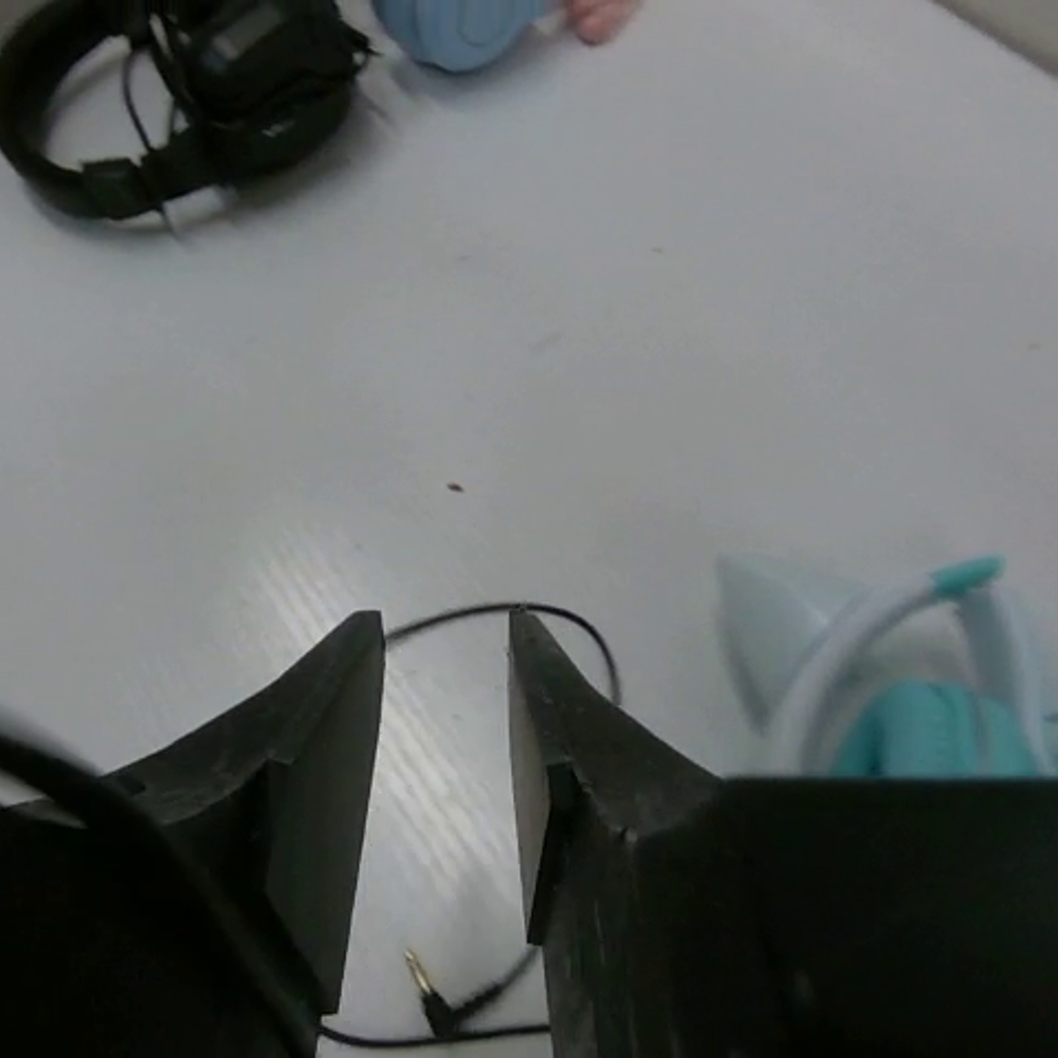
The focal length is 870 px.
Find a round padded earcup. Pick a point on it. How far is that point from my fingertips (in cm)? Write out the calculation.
Where the fingertips would meet: at (441, 634), depth ≈ 14.9 cm
Round padded earcup: at (924, 728), depth ≈ 22.3 cm
Forward = object depth − fingertip depth = 22.3 − 14.9 = 7.4 cm
Right of the fingertips ≈ 12.3 cm
Down from the fingertips ≈ 3.5 cm
Straight-line distance = √(forward² + right² + down²) = √(7.4² + 12.3² + 3.5²) = 14.8 cm
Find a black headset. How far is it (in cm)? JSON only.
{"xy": [258, 71], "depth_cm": 38.8}
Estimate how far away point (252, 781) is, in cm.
7.7
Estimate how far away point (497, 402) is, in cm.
36.7
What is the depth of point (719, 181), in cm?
42.2
